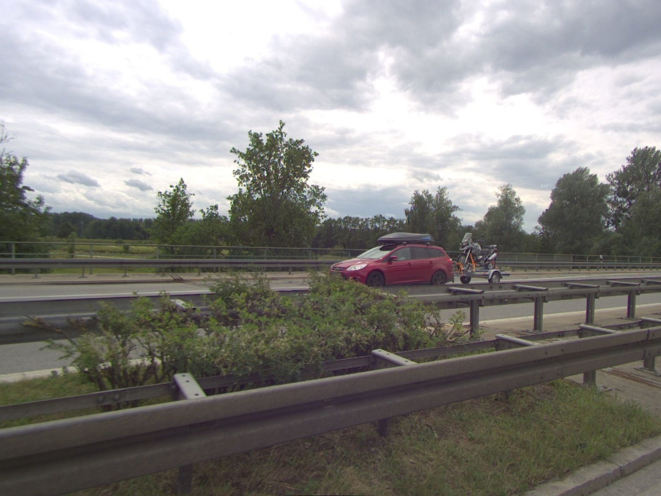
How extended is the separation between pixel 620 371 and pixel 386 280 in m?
8.06

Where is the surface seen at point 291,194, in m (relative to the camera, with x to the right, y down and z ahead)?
(-3.43, -4.47, 35.09)

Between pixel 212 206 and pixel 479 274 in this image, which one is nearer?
pixel 479 274

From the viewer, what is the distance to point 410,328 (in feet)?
10.8

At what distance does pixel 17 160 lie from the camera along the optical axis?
1183 inches

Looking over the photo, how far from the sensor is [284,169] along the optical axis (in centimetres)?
3226

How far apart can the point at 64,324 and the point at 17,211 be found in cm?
3286

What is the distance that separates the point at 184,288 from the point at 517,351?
413 inches

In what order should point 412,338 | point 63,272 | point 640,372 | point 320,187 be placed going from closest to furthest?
point 412,338 → point 640,372 → point 63,272 → point 320,187

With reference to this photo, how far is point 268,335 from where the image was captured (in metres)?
2.67

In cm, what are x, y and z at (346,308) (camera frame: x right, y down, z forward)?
(13, 50, 347)

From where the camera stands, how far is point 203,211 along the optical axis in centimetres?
3475

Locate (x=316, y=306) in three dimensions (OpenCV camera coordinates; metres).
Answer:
(-0.13, 0.50, 3.61)

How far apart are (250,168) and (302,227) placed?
25.2 ft

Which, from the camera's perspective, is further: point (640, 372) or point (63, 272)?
point (63, 272)

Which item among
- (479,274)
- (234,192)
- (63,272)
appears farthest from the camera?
(234,192)

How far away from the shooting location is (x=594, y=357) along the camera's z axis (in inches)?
142

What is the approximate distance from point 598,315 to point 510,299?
2485mm

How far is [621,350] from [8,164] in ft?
121

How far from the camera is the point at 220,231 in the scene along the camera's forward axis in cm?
3534

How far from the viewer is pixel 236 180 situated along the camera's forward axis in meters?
36.9

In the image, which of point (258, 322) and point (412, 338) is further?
point (412, 338)

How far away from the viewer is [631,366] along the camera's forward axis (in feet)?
16.1
